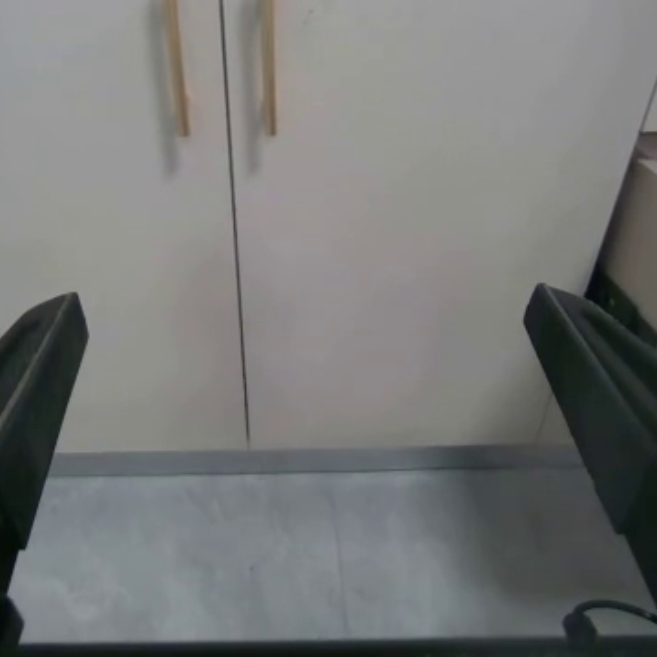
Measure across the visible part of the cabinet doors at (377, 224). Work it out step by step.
True span: about 40.4 cm
Edges: (238, 224), (604, 224)
Span in the image = 604 - 238 = 366 px
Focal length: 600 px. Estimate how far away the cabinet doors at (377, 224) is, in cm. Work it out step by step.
Distance from the camera = focal length * true span / span in the image = 600 * 40.4 / 366 = 66.2 cm
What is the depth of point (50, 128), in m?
0.58
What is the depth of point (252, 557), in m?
0.85
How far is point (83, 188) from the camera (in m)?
0.61
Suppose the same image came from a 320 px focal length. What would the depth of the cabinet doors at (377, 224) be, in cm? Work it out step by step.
Distance from the camera = focal length * true span / span in the image = 320 * 40.4 / 366 = 35.3 cm
